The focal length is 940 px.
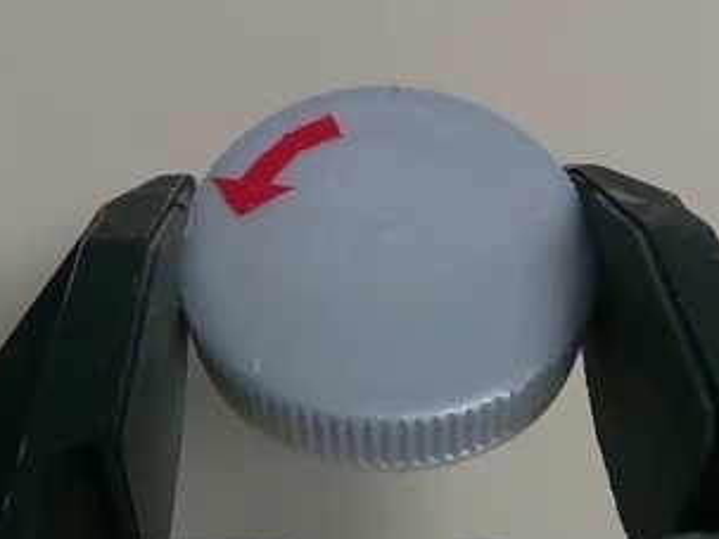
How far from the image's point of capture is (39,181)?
0.705 ft

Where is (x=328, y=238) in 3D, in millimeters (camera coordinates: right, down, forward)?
(-4, -4, 115)

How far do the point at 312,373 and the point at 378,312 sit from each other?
1.1cm

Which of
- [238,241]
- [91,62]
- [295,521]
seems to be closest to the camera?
[238,241]

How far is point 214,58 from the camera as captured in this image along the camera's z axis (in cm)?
23.8

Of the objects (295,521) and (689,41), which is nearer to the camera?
(295,521)

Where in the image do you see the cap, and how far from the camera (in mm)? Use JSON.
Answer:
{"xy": [385, 269], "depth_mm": 113}

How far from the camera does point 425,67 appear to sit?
0.24 metres

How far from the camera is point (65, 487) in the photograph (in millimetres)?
79

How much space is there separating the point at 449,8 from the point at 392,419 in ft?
0.57

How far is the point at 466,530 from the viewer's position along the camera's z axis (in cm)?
17.6

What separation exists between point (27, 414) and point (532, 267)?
61mm

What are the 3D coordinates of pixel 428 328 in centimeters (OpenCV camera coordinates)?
(0.8, 0.6, 10.9)

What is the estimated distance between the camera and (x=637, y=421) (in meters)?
0.10

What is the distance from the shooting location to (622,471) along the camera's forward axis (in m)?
0.11

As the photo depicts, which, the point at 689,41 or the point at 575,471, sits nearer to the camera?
the point at 575,471

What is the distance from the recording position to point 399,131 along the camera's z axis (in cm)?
12.6
